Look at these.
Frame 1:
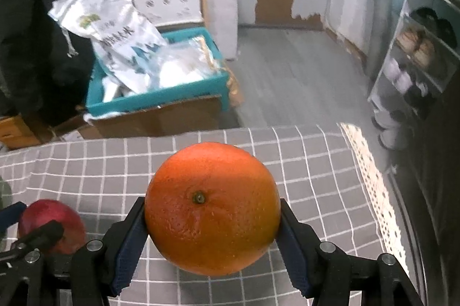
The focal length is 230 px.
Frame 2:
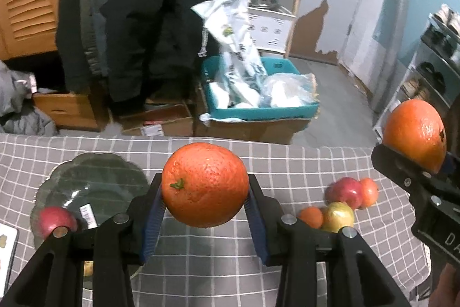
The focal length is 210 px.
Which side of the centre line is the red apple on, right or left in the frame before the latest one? Left.
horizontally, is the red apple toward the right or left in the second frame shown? Right.
